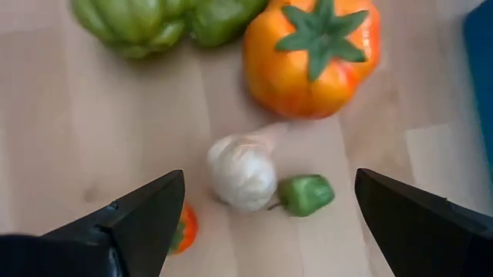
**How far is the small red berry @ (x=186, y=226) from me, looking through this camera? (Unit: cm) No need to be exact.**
The depth is 15 centimeters.

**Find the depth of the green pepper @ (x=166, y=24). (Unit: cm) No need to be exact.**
15 centimeters.

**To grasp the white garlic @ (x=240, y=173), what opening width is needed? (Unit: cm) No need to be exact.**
About 4 centimeters.

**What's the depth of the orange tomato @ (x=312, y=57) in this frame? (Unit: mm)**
It's 126 millimeters away.

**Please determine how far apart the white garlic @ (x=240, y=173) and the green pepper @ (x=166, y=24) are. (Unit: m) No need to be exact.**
Around 0.10 meters.

